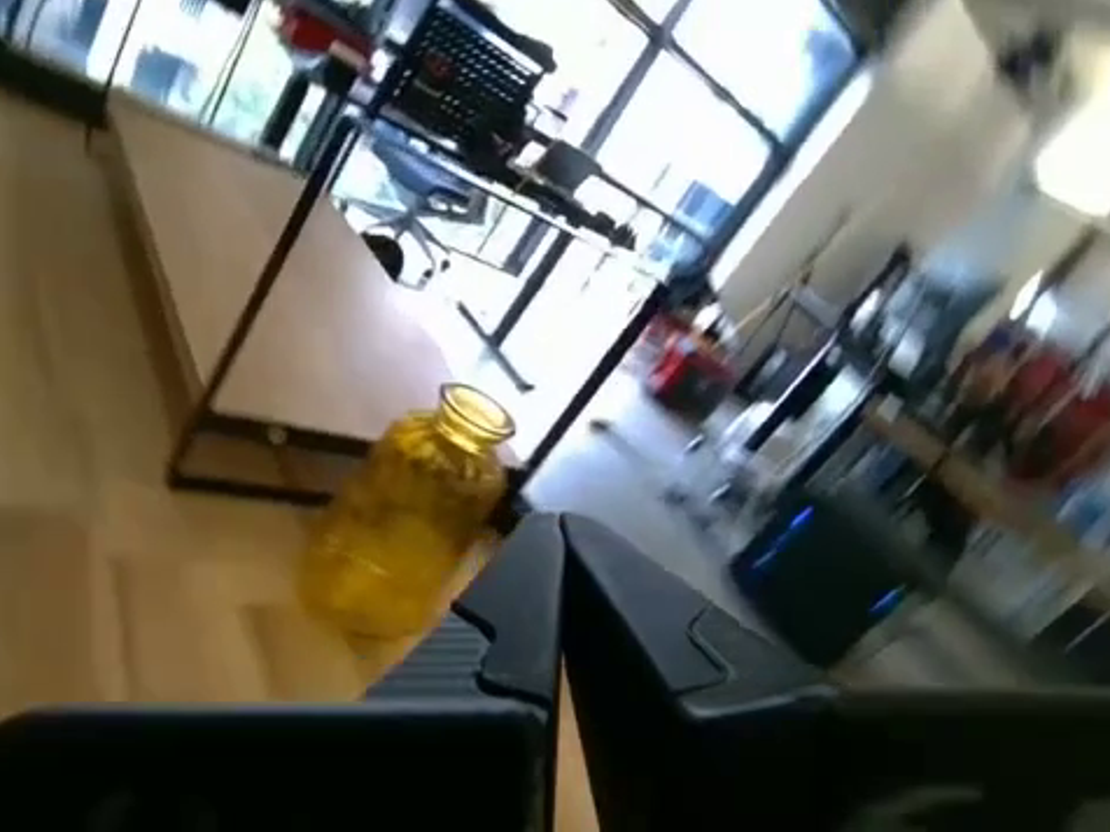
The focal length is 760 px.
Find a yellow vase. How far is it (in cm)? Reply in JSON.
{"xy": [397, 532], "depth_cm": 31.1}
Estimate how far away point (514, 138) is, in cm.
266.1
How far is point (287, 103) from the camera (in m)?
2.779
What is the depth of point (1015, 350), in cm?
331.7
